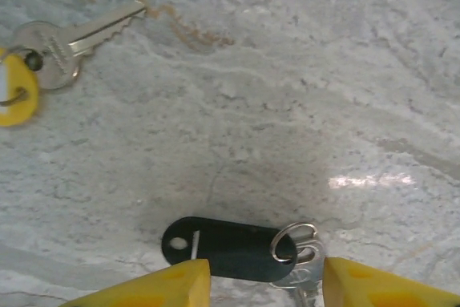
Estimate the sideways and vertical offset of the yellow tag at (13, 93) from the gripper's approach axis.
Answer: Left by 0.071 m / up by 0.050 m.
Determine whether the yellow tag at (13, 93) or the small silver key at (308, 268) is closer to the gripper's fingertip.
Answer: The small silver key.
